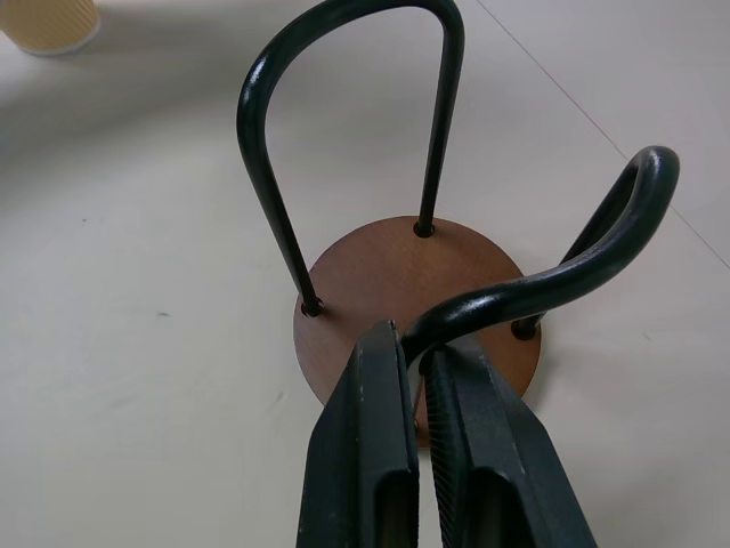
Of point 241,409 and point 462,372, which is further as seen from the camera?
point 241,409

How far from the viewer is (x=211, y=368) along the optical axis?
0.627 feet

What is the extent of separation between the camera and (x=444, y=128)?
0.147m

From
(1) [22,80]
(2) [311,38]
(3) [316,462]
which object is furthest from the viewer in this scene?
(1) [22,80]

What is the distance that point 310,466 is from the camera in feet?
0.210

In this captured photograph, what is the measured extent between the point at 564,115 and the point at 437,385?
0.775 ft

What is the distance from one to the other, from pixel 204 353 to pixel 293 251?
7.7 cm

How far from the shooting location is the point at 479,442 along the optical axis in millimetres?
63

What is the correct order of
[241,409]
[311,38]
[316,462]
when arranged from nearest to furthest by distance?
1. [316,462]
2. [311,38]
3. [241,409]

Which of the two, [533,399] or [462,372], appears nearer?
[462,372]

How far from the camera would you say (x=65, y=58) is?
10.61 inches

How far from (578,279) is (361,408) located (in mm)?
40

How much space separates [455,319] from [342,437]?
0.088 ft

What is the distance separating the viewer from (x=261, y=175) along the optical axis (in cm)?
10.8

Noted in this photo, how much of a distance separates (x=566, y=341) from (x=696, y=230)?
0.339ft

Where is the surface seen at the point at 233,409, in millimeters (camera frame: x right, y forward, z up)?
(-52, 184, -56)

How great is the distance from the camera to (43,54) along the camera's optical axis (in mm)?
271

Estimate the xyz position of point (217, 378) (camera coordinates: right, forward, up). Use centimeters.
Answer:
(-6.0, 18.9, -4.4)

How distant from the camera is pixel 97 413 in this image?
183 millimetres

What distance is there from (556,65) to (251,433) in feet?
0.886

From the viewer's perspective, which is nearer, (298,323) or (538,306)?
(538,306)

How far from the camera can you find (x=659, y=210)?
0.077 m

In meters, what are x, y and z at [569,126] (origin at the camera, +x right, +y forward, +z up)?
(0.120, 0.253, 0.084)
